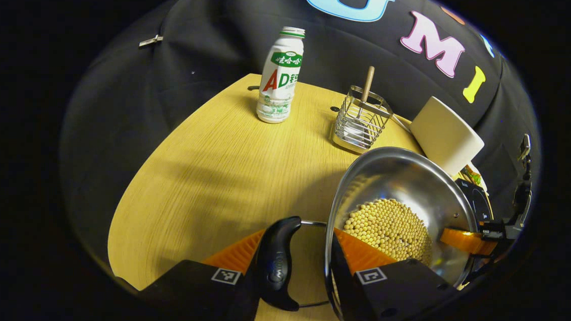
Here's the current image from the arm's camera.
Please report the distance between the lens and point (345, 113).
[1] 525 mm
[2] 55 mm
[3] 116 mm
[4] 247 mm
4
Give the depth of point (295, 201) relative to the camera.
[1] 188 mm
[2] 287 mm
1
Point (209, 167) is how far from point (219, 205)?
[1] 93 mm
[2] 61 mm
2
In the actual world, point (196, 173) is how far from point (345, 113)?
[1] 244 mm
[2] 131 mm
1
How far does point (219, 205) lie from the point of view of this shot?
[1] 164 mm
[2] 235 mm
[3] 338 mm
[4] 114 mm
1
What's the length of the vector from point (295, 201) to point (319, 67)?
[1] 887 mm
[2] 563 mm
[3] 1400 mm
2
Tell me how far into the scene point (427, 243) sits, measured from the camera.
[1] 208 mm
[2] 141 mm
2
